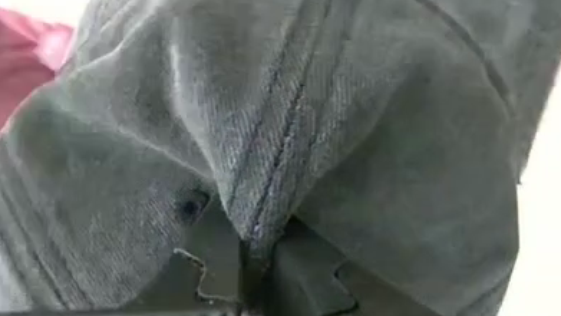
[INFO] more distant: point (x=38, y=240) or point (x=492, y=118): Point (x=492, y=118)
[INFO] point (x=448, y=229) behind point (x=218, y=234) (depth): 3 centimeters
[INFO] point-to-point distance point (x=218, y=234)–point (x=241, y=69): 3 centimeters
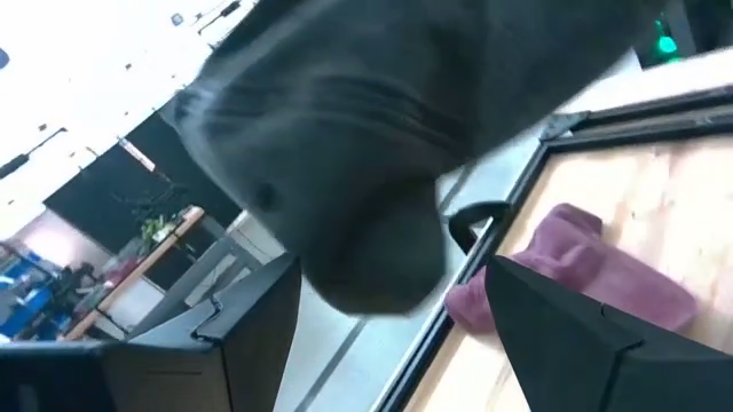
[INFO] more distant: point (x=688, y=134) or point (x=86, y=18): Point (x=86, y=18)
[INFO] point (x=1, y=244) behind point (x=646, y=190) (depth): 209 centimeters
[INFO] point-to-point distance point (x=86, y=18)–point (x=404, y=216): 364 centimeters
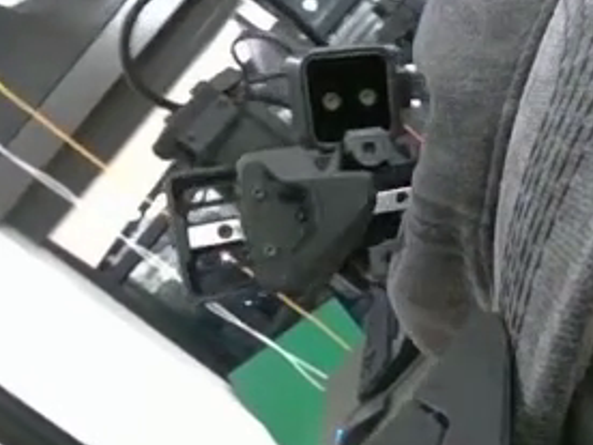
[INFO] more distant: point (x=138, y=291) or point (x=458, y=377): Point (x=138, y=291)
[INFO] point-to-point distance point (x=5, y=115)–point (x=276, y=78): 391 centimeters
